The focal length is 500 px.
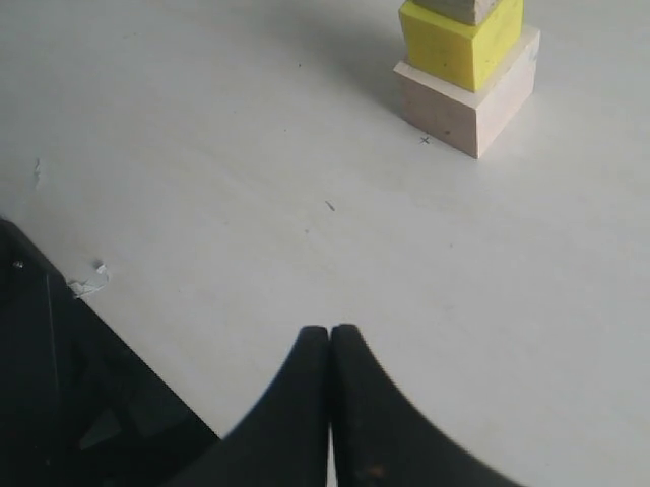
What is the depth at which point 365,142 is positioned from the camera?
483 mm

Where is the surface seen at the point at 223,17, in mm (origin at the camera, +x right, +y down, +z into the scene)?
(-119, -247, 600)

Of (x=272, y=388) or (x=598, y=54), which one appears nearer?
(x=272, y=388)

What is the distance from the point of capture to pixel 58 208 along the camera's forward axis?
0.569 meters

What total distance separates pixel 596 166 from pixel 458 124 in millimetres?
117

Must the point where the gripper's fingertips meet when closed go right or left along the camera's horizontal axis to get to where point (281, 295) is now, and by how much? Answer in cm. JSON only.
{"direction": "left", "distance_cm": 3.9}

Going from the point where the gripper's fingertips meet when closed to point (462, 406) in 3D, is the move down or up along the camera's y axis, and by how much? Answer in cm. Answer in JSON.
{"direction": "down", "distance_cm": 10.2}

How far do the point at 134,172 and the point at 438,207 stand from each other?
333 mm

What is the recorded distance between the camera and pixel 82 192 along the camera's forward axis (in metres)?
0.567

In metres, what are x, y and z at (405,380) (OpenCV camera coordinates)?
(0.065, 0.123, 0.396)

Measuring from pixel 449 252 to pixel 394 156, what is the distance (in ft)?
0.349

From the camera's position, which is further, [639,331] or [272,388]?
[639,331]

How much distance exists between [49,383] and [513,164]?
497mm

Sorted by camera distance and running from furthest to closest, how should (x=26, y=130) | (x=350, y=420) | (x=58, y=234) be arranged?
(x=26, y=130) > (x=58, y=234) > (x=350, y=420)

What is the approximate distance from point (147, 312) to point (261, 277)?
12.0cm

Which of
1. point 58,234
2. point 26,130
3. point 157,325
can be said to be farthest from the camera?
point 26,130

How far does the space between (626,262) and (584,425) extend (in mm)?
124

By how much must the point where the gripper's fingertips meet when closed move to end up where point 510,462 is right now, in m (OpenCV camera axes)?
(0.130, 0.133, 0.236)

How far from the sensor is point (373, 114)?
1.615ft

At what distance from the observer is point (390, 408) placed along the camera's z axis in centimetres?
8.1

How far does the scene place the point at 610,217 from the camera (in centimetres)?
39.5

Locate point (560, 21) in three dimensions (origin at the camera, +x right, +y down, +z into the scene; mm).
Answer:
(219, -189, 469)

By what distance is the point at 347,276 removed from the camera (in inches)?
17.34

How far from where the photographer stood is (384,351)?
409mm

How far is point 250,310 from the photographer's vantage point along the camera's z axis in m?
0.456

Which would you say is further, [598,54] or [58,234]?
[58,234]

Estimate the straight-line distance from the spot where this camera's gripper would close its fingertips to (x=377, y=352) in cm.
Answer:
30.1
